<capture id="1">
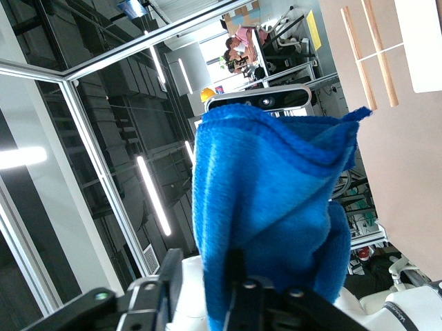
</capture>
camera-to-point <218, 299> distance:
12.7 centimetres
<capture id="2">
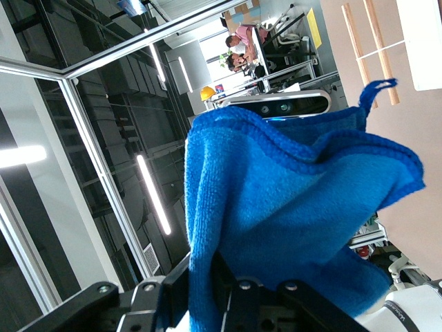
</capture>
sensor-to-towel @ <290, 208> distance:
13.5 centimetres
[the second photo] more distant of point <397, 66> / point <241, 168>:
point <397, 66>
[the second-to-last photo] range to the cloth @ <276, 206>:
12.3 centimetres
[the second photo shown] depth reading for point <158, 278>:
11.9 centimetres
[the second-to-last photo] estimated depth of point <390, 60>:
68.2 centimetres
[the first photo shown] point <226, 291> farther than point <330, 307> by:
3.0 centimetres
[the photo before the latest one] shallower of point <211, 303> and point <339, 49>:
point <211, 303>
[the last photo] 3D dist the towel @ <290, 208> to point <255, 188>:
2.2 centimetres
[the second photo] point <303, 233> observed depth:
13.9 centimetres
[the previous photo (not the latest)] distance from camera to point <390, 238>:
115.1 centimetres
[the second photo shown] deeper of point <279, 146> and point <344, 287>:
point <344, 287>
